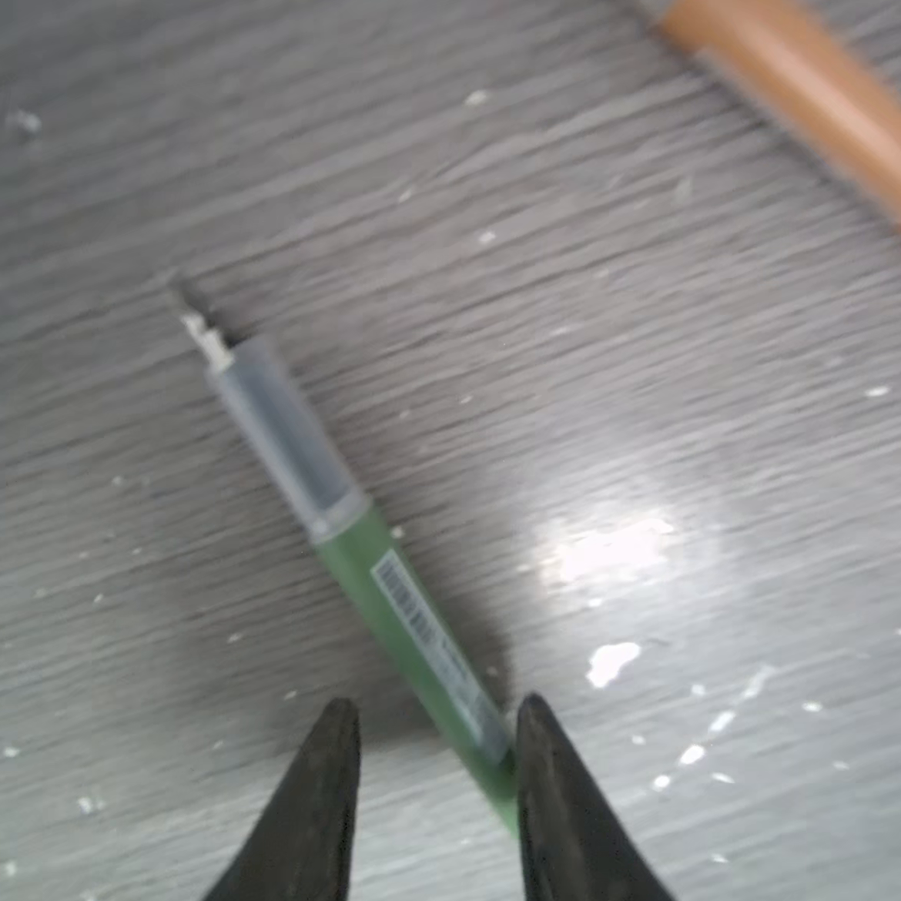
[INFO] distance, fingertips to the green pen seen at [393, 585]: 0.03 meters
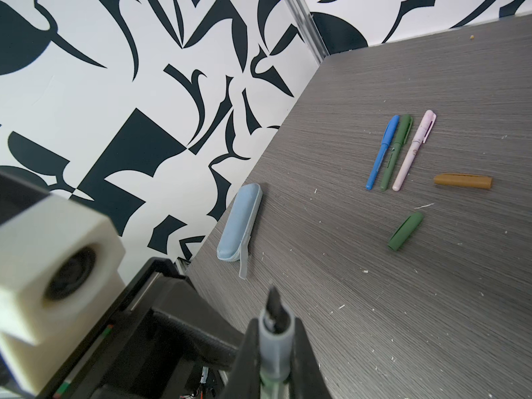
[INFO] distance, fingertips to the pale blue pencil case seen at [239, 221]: 0.41 meters
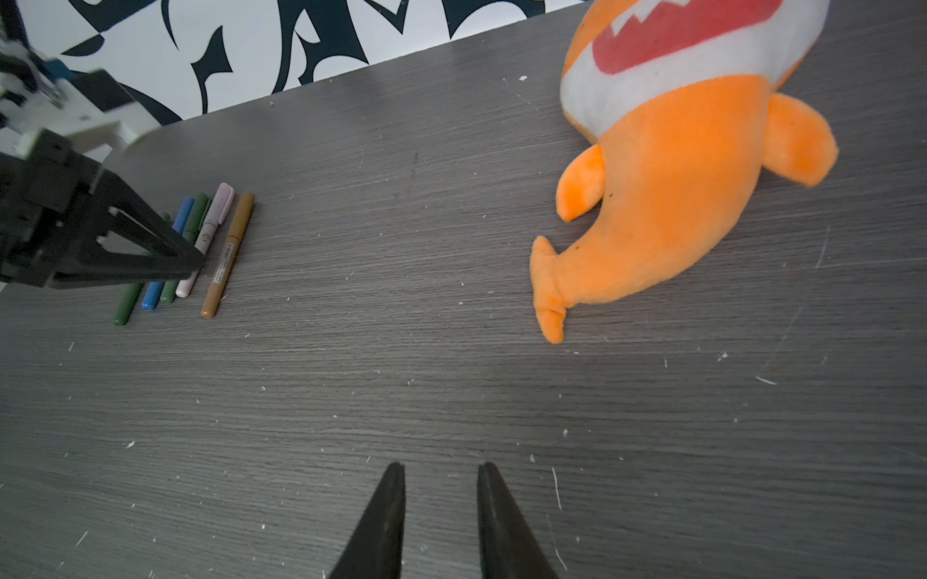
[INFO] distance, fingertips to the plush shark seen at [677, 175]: 0.17 meters
